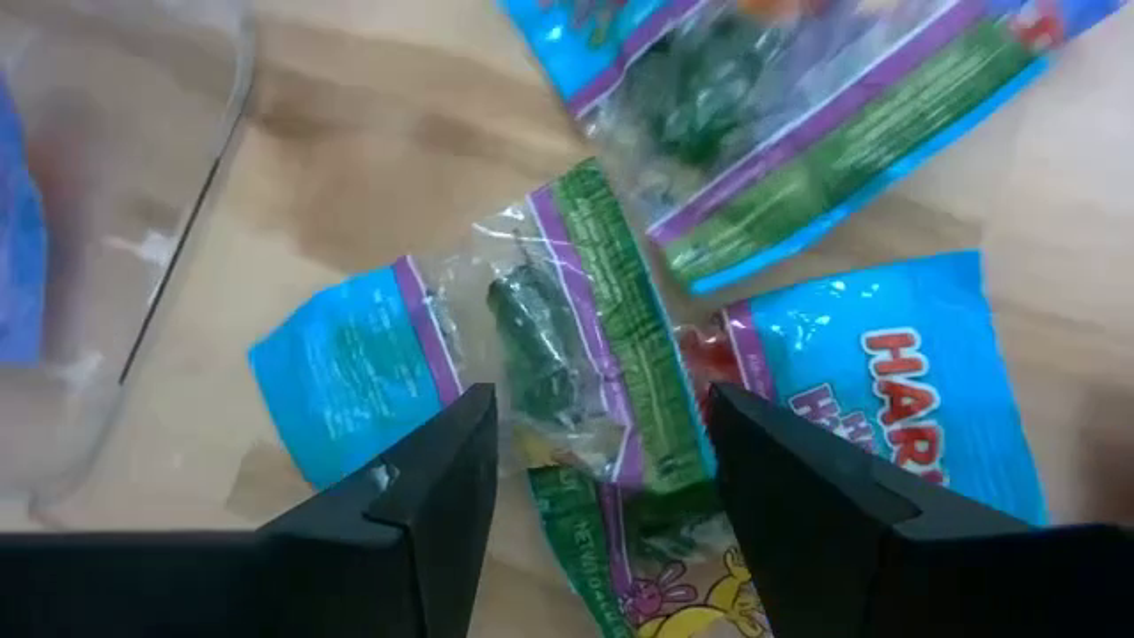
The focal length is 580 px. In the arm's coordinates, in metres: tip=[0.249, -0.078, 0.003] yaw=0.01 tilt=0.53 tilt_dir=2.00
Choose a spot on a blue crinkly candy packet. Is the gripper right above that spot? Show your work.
Blue crinkly candy packet: at (863, 346)
Where the gripper would land: (619, 414)
Error right in the picture ≈ 0.045 m
Error up in the picture ≈ 0.013 m
Picture right, in the arm's axes = (cos(yaw), sin(yaw)) = (cos(0.01), sin(0.01)) = (1.000, 0.010)
Picture up, in the arm's axes = (-sin(yaw), cos(yaw)) = (-0.010, 1.000)
Move = error right × picture right + error up × picture up = 0.045 × (1.000, 0.010) + 0.013 × (-0.010, 1.000) = (0.045, 0.013) m
Goal = tip + move = (0.249, -0.078) + (0.045, 0.013) = (0.294, -0.065) m
Length of the move = √(0.045² + 0.013²) = 0.047 m
Lined up (within 0.02 m)? 0.047 ≥ 0.02, so no
